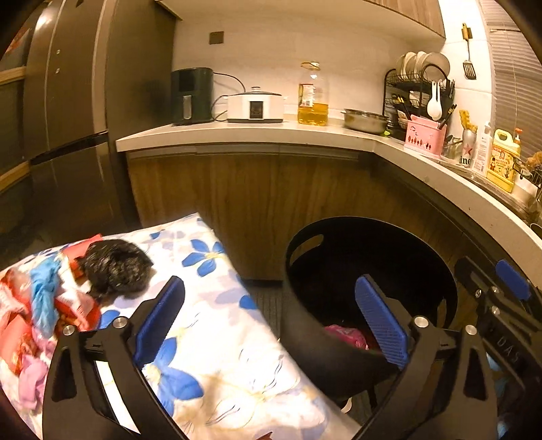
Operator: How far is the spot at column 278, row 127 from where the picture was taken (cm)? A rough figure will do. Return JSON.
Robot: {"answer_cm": 64}
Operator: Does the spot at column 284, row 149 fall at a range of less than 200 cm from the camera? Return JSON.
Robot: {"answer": true}
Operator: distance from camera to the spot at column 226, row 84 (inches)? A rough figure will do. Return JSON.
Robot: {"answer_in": 39}
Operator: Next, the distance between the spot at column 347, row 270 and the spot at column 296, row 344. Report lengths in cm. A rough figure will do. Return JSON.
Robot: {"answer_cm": 18}
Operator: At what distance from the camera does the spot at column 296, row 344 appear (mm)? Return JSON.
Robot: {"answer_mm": 194}
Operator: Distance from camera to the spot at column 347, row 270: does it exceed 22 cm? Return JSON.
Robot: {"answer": true}
